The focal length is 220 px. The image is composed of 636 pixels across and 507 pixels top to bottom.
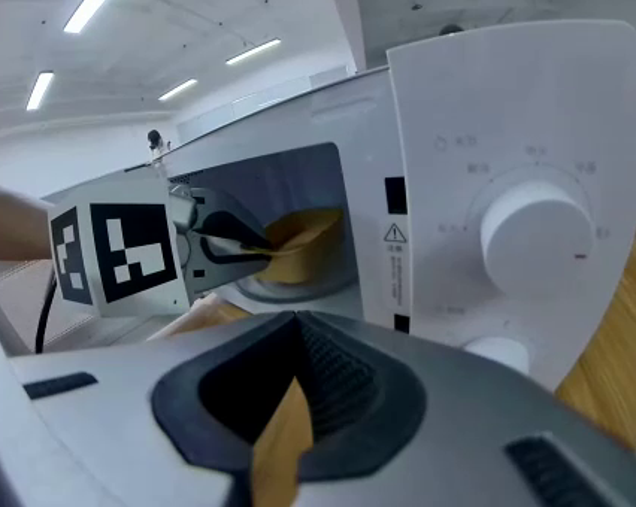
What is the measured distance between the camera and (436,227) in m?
0.09

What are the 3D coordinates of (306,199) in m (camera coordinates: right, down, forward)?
(-0.023, -0.115, 0.465)

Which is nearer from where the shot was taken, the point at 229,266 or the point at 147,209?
the point at 147,209

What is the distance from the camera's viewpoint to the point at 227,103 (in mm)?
4264

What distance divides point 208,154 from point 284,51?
5266 mm

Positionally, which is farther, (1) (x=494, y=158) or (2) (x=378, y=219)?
(2) (x=378, y=219)

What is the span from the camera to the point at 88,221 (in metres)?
0.08

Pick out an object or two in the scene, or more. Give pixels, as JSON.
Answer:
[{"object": "control dial", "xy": [535, 234]}]

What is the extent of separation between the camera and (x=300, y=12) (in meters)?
2.66

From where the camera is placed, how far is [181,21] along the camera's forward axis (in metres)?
1.99

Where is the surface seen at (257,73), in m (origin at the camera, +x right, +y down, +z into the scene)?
(-1.299, -3.923, 3.811)

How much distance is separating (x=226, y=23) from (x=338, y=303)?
4887mm

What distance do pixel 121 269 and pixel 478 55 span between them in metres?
0.19

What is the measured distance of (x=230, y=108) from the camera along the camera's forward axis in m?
4.31

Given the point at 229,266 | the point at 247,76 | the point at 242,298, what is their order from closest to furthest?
the point at 229,266, the point at 242,298, the point at 247,76

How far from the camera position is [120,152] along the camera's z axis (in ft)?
11.63

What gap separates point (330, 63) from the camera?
139.08 inches

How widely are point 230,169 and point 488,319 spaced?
39.2 cm
